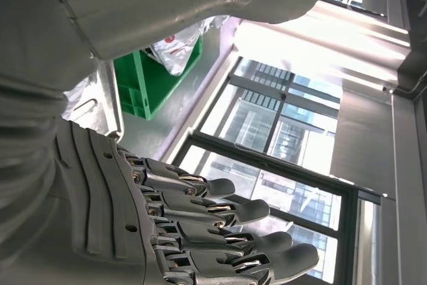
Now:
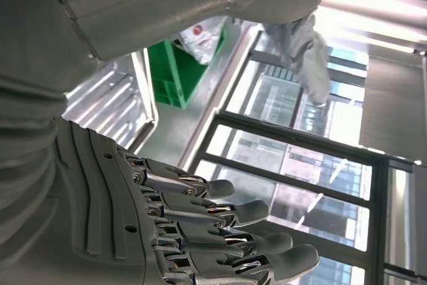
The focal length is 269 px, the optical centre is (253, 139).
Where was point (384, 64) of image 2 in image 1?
[356, 98]
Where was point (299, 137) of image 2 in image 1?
[271, 163]
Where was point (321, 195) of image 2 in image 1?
[291, 223]
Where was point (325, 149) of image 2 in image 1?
[297, 176]
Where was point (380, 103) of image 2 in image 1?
[351, 135]
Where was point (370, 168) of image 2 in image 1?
[339, 198]
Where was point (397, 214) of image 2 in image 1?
[364, 246]
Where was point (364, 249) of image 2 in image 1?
[331, 281]
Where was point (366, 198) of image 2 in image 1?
[335, 228]
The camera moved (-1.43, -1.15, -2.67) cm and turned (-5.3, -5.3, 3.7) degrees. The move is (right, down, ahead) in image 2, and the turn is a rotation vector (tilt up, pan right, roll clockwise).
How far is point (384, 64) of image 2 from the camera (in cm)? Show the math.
Match in image 1: (356, 98)
Lens distortion: small
With the camera's turn undone = (356, 98) rotated by (5.3, 5.3, -3.7) degrees = (384, 62)
Parallax in y = 62 - 64 = -2 px, too small to triangulate
Estimated depth ≈ 350.2 cm
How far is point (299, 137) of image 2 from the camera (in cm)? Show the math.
Match in image 1: (271, 163)
Lens distortion: small
With the camera's turn undone = (271, 163) rotated by (5.3, 5.3, -3.7) degrees = (297, 136)
Parallax in x = 297 - 299 = -2 px, too small to triangulate
Estimated depth ≈ 307.9 cm
